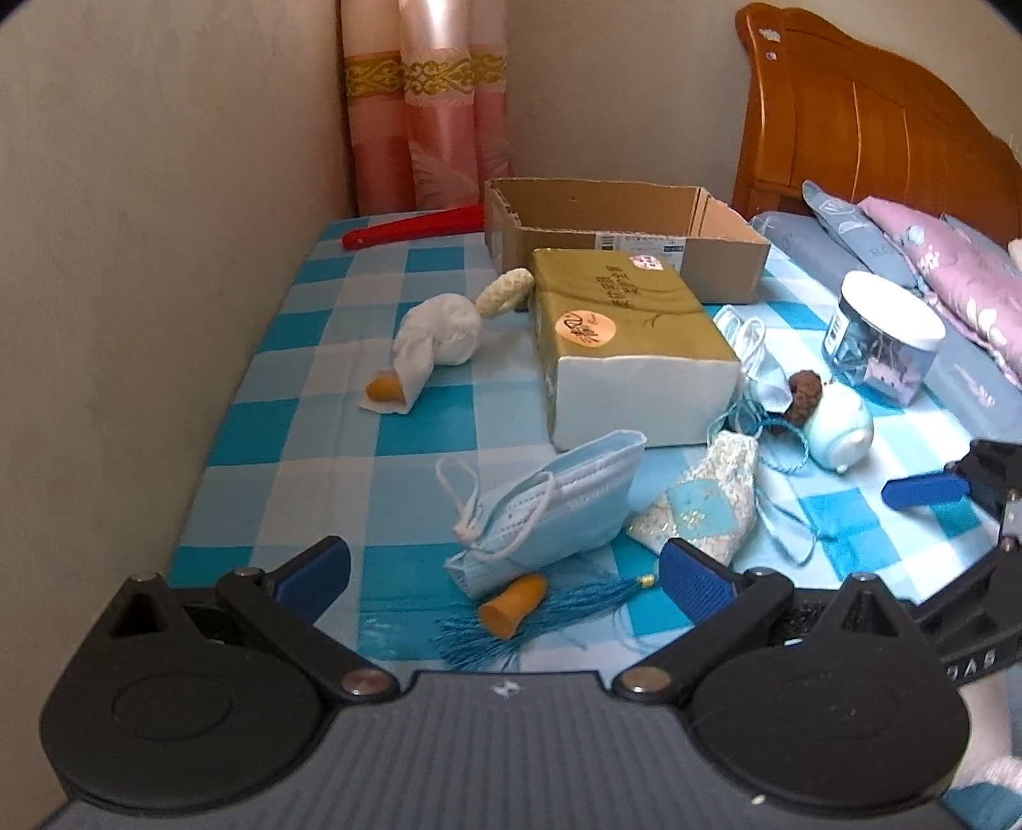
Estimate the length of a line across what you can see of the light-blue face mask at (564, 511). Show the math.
Physical span ≈ 7.2 cm
Edge pixels: (454, 529), (628, 501)
Apparent span = √((628 − 454)² + (529 − 501)²) = 176 px
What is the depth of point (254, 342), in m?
0.326
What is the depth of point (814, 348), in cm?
33.6
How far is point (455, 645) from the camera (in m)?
0.172
